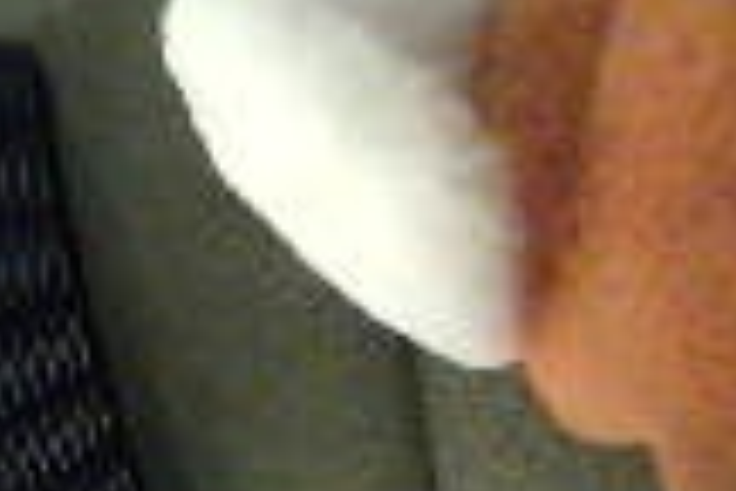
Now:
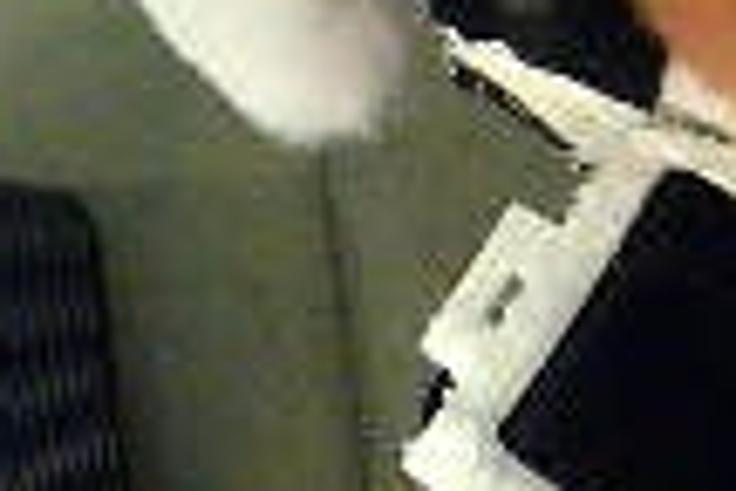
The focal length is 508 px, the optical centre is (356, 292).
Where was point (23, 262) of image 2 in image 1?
out of view
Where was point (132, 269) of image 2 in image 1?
[94, 118]
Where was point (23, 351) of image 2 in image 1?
out of view
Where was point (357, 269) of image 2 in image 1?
hidden
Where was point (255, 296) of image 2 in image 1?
hidden
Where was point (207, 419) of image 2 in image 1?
[194, 302]
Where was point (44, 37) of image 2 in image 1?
out of view
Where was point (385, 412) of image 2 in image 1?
hidden
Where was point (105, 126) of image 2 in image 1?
out of view
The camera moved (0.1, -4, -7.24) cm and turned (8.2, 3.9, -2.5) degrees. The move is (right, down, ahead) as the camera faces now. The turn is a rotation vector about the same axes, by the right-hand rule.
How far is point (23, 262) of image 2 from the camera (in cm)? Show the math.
Match in image 1: out of view, so can't triangulate
Estimated depth ≈ 22.7 cm
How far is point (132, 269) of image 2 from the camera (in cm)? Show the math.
Match in image 1: (94, 118)
Lens distortion: too large to triangulate
Estimated depth ≈ 27.8 cm
